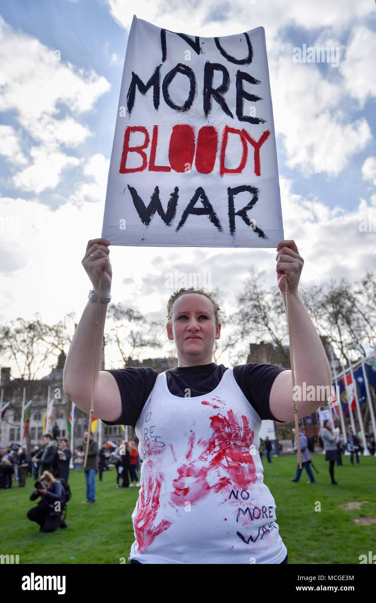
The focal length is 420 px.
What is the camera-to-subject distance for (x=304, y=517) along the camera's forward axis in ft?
25.9

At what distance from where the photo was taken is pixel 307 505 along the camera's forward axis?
902 centimetres

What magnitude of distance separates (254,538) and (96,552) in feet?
18.6

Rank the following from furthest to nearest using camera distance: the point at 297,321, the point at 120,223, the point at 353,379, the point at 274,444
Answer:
the point at 274,444 → the point at 353,379 → the point at 120,223 → the point at 297,321

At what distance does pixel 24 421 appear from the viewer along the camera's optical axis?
3319 centimetres

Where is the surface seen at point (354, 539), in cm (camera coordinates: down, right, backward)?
(350, 246, -616)

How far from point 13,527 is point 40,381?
3701cm

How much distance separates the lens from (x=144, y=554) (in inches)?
63.9

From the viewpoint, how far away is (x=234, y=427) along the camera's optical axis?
5.72 ft

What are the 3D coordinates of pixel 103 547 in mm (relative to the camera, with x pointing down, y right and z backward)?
(3830, -1312, -6508)

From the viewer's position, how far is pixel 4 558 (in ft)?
19.4

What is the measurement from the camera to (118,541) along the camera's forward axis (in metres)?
6.84

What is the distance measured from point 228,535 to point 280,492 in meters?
10.8

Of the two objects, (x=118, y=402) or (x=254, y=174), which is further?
(x=254, y=174)

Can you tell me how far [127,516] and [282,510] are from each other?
3.27m

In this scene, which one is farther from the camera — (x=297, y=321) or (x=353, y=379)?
(x=353, y=379)

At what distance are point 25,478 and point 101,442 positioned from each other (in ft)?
46.2

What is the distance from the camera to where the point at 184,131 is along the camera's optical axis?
2.71 m

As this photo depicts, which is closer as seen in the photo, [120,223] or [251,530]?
[251,530]

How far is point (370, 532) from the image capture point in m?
6.46

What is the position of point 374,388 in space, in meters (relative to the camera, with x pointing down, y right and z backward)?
(3.92, 8.40, -18.84)

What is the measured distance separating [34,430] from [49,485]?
77.1 metres
